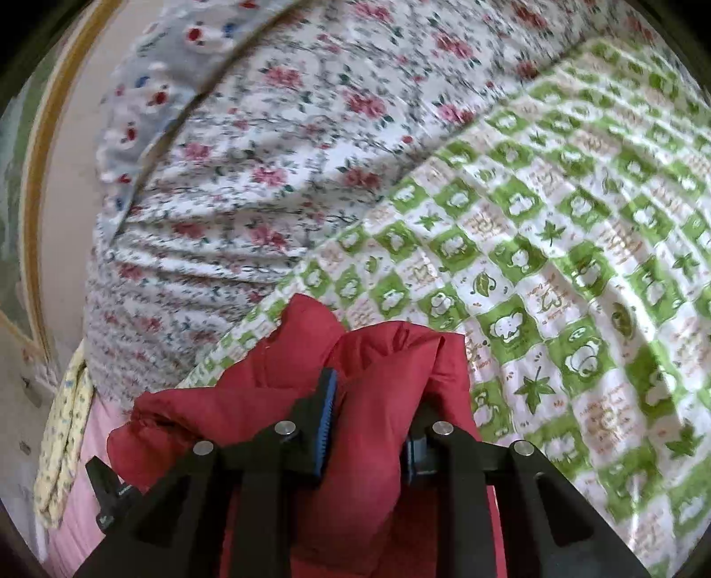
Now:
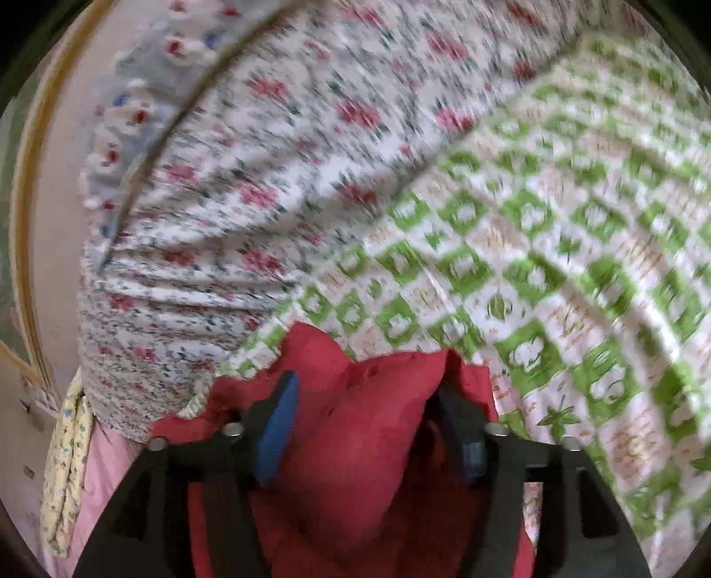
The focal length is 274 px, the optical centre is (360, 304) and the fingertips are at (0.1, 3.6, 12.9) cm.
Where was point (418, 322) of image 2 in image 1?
[410, 296]
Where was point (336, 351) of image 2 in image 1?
[333, 322]
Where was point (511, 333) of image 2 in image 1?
[493, 307]
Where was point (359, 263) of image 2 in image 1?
[358, 241]
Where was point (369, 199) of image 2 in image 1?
[371, 183]
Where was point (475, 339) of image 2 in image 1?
[460, 312]
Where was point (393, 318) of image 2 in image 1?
[387, 292]
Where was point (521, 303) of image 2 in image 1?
[504, 281]
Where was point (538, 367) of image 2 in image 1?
[517, 338]
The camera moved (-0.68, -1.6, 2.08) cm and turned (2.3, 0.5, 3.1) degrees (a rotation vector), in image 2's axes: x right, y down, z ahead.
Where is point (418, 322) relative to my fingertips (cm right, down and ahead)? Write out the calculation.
Same point in image 1: (410, 296)
Lens distortion: small
With the camera's turn undone = (410, 296) rotated by (-2.3, -0.5, -3.1) degrees = (407, 304)
Parallax in y = 304 - 322 = -18 px
Pixels from centre = 304 - 304 = 0 px
Depth = (focal length × move down - pixels from centre × move ahead) / parallax = (274 × (-1.6) - 0 × 2.08) / (-18) = (-438.4 - 0) / (-18) = -438.4 / (-18) = 24.4 cm
Right of the camera = (x - centre x) × depth / focal length = (418 - 360) × 24.4 / 274 = 5.2 cm
Down from the camera = (y - centre y) × depth / focal length = (322 - 304) × 24.4 / 274 = 1.6 cm
Offset = (right, down, depth) - fingertips = (5.2, 1.6, 24.4) - (0.1, 3.6, 12.9) = (5.1, -2.0, 11.5) cm
Is that point where the fingertips would close? no
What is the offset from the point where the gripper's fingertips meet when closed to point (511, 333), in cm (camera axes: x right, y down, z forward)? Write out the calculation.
Same point in image 1: (493, 307)
Lens distortion: too large to triangulate
Estimated depth ≈ 17.4 cm
Right of the camera ≈ 10.8 cm
Down from the camera ≈ 2.1 cm
Offset = (right, down, depth) - fingertips = (10.8, 2.1, 17.4) - (0.1, 3.6, 12.9) = (10.7, -1.5, 4.5) cm
Is that point where the fingertips would close? no
